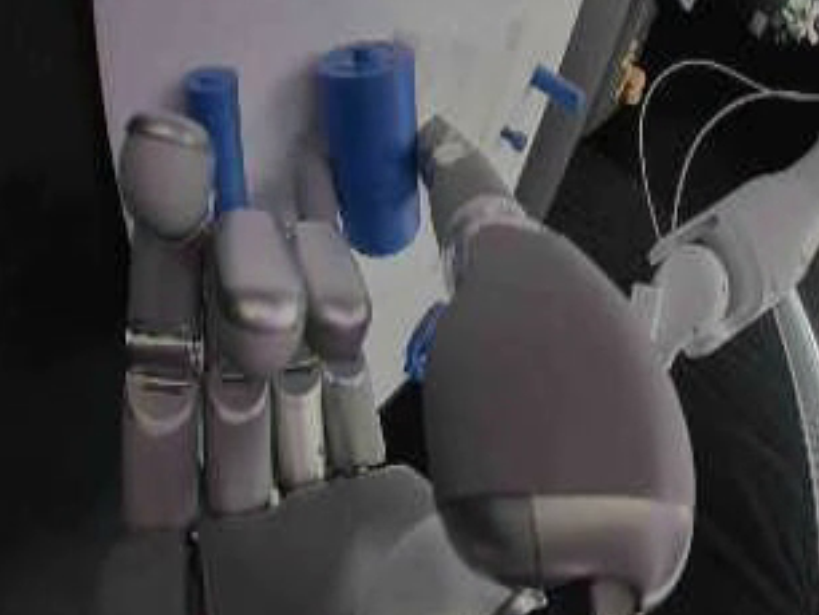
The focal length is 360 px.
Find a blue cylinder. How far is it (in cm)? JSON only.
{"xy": [368, 89], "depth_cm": 10.5}
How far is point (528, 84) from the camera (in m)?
0.254
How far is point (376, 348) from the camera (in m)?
0.279
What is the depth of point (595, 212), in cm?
191.6
